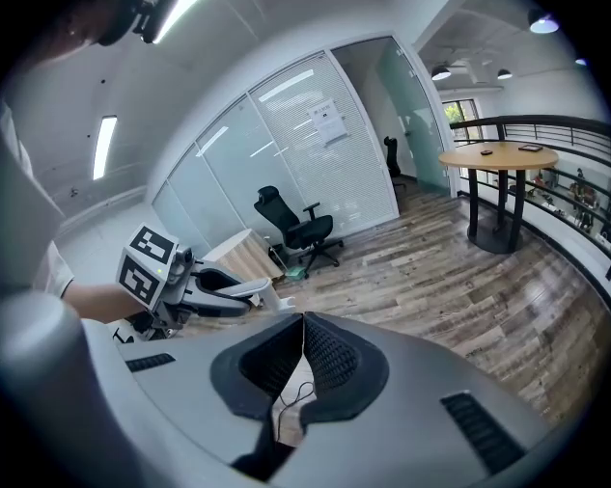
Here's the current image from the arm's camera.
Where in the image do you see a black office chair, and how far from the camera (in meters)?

x=298, y=229, 1.40 metres

